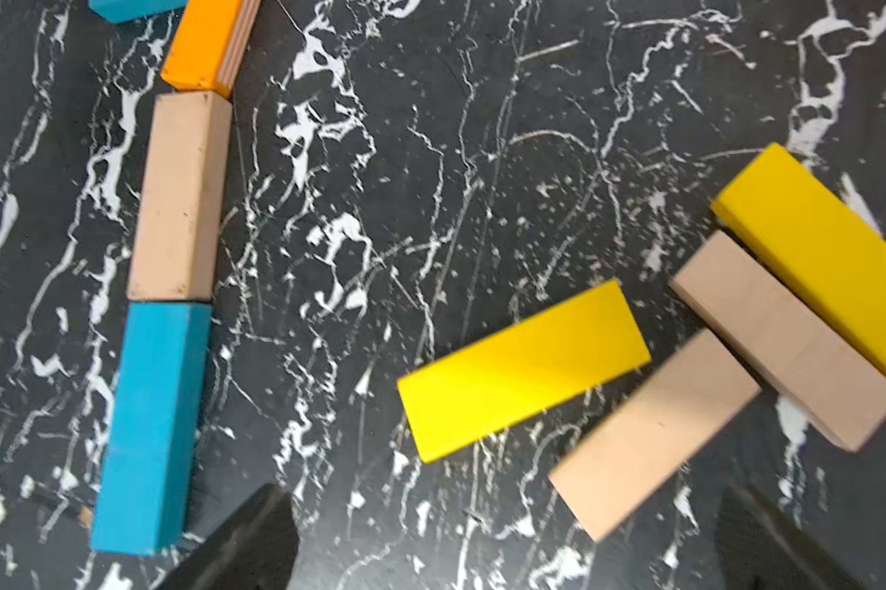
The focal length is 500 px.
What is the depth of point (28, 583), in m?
0.208
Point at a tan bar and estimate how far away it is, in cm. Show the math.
Pixel: (178, 196)
Edges: (168, 301), (198, 92)
Size in the image = √((198 - 168)² + (301 - 92)²) = 211 px
Real size ≈ 8.9 cm
Distance from the camera = focal length · real size / size in the image = 500 · 8.9 / 211 = 21.1 cm
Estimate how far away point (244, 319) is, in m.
0.218
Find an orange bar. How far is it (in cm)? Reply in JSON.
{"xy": [221, 2], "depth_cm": 23.9}
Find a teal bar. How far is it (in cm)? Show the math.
Pixel: (149, 427)
Edges: (111, 421), (196, 434)
Size in the image = √((196 - 111)² + (434 - 421)²) = 86 px
Real size ≈ 3.4 cm
Distance from the camera = focal length · real size / size in the image = 500 · 3.4 / 86 = 19.8 cm
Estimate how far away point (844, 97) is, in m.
0.199
